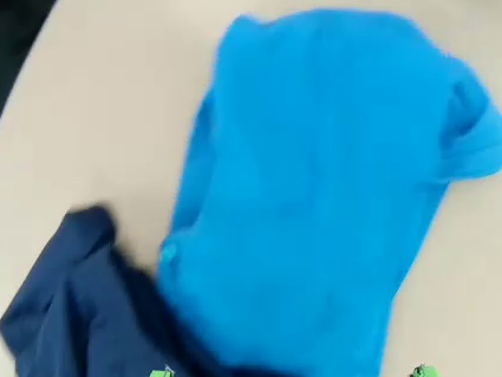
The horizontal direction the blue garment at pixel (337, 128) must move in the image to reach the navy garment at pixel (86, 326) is left.
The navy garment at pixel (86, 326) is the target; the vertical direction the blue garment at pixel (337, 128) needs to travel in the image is down.
